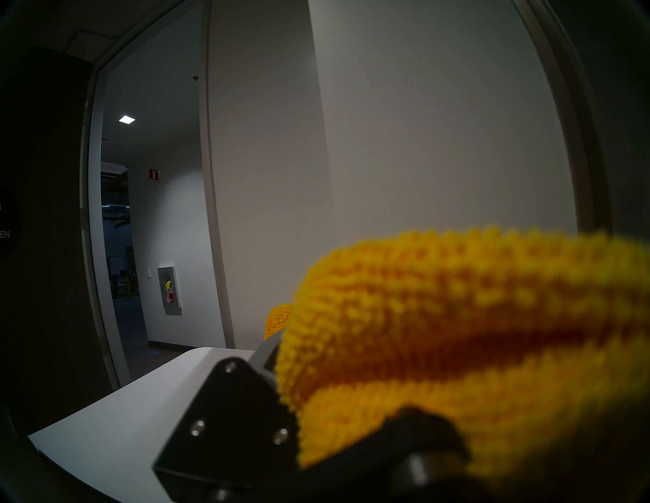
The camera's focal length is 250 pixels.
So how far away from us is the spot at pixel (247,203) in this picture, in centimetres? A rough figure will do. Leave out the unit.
68
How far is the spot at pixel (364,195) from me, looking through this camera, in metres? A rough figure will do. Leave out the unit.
0.30
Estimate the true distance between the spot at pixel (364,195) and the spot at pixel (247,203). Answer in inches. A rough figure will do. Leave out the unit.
18
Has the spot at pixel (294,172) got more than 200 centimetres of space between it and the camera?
No.
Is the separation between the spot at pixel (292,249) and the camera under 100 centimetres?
Yes.
